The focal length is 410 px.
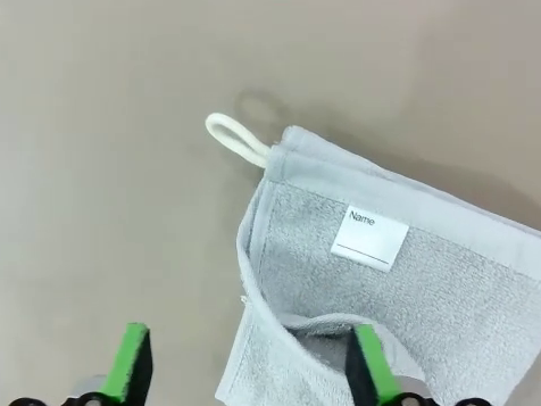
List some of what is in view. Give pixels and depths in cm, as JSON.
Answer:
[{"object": "towel", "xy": [401, 287], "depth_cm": 19.1}]

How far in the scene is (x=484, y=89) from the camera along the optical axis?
0.593 ft

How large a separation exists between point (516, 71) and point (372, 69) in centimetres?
7.6

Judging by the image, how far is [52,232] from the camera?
0.848 feet

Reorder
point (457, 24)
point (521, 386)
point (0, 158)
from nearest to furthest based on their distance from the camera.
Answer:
1. point (457, 24)
2. point (521, 386)
3. point (0, 158)

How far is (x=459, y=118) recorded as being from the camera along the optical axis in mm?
187

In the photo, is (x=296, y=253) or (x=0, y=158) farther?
(x=0, y=158)

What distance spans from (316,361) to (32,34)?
0.27 metres

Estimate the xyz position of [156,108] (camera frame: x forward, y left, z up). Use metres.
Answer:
(0.222, 0.064, 0.053)

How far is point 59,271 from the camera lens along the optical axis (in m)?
0.27

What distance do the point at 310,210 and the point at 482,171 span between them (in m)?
0.09

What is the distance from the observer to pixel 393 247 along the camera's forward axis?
189 millimetres

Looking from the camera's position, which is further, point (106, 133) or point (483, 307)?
point (106, 133)

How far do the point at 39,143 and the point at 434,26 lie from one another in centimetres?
25.0

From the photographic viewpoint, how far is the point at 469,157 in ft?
0.62

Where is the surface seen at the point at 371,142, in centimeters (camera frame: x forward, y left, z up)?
(20.0, -5.0, 3.0)

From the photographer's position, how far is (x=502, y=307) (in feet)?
0.58

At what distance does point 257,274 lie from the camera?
0.690 feet
